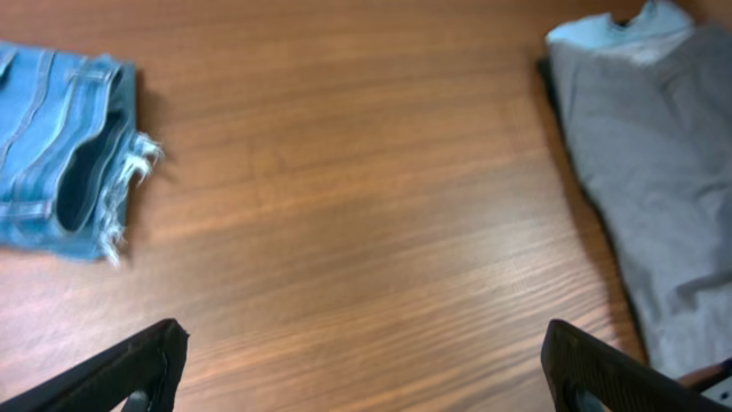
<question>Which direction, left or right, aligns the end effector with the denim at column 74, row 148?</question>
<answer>left</answer>
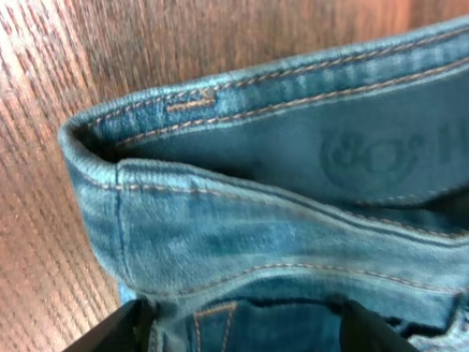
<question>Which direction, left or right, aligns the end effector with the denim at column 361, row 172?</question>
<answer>right</answer>
